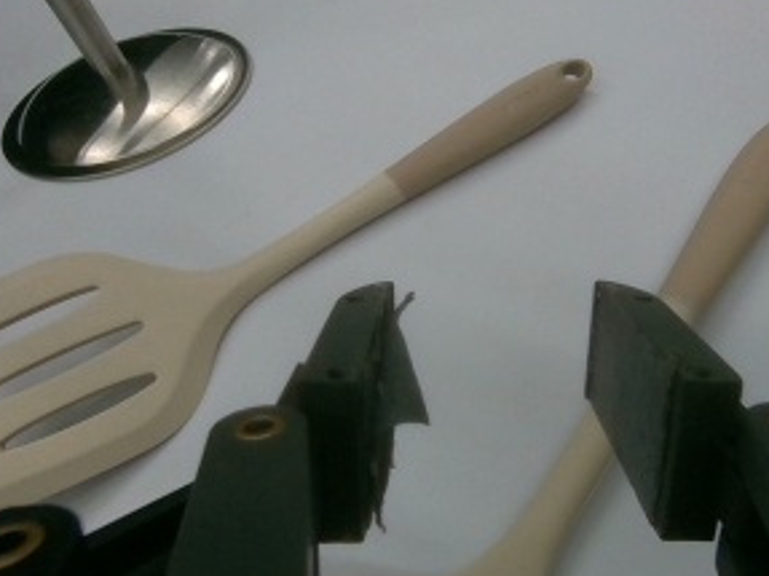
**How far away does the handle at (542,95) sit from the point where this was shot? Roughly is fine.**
27 cm

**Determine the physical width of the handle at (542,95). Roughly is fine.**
2 cm

